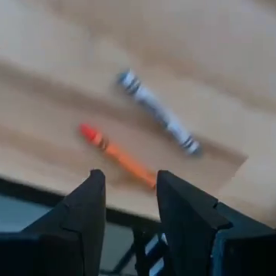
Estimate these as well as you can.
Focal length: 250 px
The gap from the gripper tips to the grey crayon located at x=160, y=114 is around 7.9 centimetres.
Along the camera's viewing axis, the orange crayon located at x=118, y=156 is 19.5 centimetres out.
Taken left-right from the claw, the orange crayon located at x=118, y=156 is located 0.5 centimetres left.
